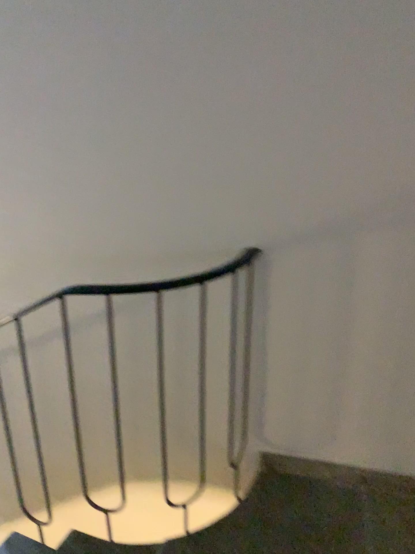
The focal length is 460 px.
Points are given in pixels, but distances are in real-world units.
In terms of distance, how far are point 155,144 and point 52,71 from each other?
42 cm

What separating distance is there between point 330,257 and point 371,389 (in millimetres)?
514

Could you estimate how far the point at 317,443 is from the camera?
176cm

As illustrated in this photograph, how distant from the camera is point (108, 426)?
6.68 feet

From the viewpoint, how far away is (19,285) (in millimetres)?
1832

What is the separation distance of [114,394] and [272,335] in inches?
23.4

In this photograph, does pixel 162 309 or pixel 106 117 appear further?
pixel 162 309

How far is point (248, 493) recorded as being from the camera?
5.73ft

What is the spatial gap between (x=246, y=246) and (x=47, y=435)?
4.23 ft

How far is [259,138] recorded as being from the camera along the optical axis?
1.42 meters

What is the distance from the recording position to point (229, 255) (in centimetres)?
158

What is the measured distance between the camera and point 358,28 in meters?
1.25

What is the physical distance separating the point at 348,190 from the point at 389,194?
121 millimetres

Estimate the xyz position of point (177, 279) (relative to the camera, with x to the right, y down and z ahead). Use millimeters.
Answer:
(-106, 30, 1653)

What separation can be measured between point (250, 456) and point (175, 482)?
0.39 metres

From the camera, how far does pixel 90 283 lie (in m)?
1.73

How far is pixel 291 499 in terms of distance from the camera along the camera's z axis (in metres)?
1.68

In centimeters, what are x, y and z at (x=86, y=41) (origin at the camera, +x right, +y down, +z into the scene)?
(-38, -72, 144)

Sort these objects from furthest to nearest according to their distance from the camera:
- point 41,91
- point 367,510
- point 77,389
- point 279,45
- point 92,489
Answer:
point 92,489, point 77,389, point 367,510, point 41,91, point 279,45

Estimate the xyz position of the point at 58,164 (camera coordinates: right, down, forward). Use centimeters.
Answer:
(-52, -37, 162)

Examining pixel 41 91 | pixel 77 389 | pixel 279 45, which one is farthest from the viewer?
pixel 77 389
